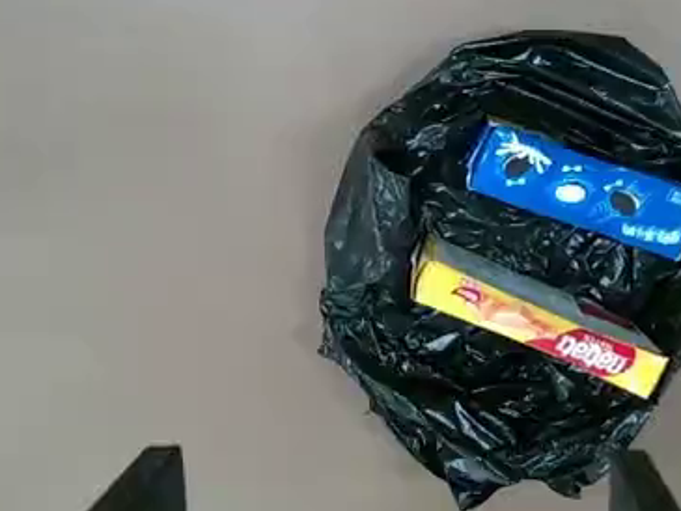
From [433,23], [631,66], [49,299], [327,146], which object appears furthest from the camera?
[49,299]

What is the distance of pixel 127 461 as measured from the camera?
0.695 m

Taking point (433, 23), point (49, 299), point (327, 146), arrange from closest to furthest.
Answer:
point (433, 23), point (327, 146), point (49, 299)

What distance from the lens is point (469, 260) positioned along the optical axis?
555 millimetres

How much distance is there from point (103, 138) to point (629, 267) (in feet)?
1.447

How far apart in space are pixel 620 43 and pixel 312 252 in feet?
0.972

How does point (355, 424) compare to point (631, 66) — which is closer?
point (631, 66)

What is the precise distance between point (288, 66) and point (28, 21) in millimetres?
198

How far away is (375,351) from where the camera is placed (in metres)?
0.622

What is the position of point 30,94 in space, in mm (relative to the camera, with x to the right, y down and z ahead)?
(-239, -127, 596)

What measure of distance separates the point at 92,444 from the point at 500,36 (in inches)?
19.93

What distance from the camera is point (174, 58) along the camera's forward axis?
57.5 cm

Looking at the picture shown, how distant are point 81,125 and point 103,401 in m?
0.245

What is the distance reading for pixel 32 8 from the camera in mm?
574

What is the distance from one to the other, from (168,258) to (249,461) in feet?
0.666

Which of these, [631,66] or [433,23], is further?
[433,23]

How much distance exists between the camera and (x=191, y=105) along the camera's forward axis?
0.585m

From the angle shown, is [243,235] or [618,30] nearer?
[618,30]

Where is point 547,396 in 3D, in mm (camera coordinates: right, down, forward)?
(180, 123, 618)

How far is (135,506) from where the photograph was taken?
0.126 m

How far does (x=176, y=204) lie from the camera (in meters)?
0.613

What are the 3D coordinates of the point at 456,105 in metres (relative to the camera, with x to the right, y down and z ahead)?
(0.086, -0.112, 0.530)

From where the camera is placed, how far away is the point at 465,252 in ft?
1.863
